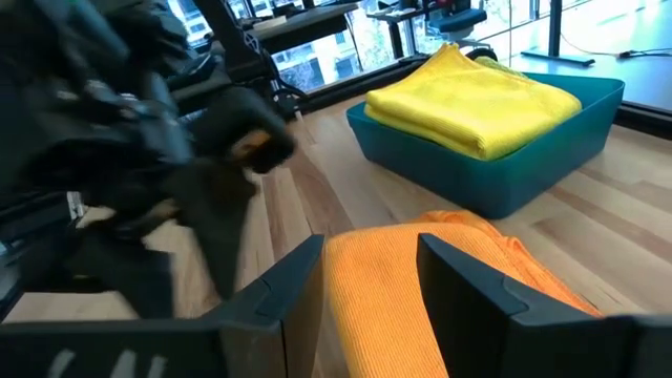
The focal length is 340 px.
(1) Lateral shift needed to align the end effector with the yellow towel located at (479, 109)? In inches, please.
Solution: right 4.7
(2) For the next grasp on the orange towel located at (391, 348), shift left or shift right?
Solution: right
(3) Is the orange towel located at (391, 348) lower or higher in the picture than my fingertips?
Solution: lower
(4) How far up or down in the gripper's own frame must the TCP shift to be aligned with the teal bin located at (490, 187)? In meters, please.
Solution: down 0.042
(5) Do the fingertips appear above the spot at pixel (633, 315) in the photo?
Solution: yes
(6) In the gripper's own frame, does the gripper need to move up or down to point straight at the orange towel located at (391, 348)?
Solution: down
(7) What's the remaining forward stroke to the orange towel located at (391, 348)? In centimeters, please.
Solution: 7.9
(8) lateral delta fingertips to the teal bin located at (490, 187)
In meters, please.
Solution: right 0.113
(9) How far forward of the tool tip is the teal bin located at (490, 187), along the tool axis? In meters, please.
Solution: 0.173
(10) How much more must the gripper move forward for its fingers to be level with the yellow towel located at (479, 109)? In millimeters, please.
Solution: 236
